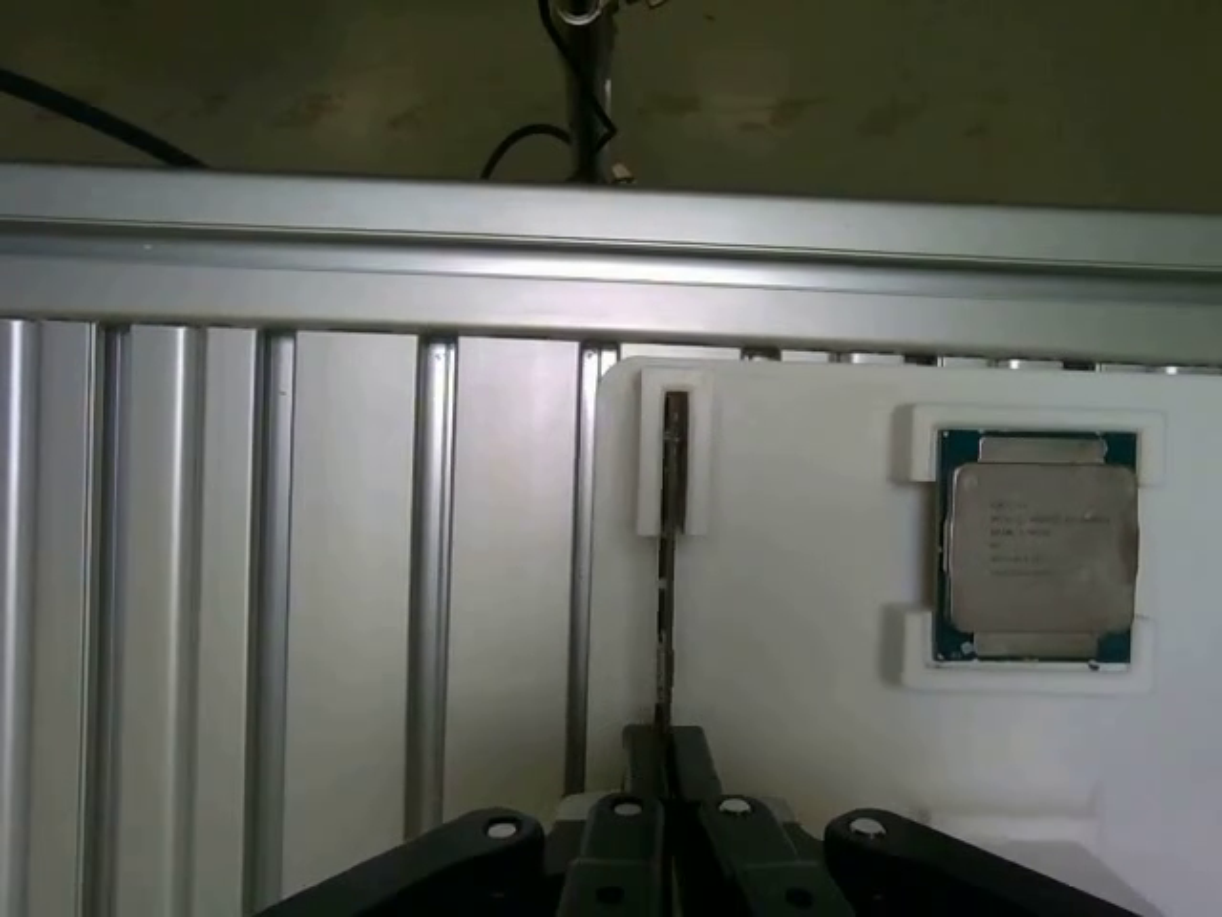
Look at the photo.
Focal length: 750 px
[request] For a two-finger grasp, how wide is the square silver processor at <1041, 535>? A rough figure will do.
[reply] About 4cm across.
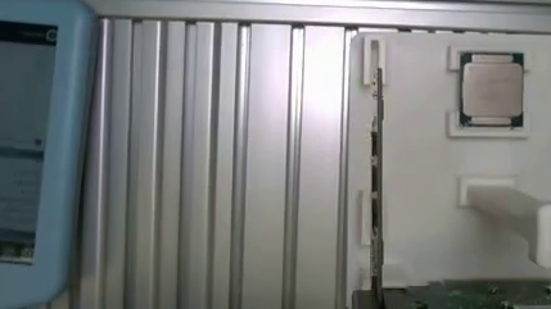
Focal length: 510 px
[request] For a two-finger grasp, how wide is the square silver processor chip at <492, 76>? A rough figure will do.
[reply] About 4cm across.
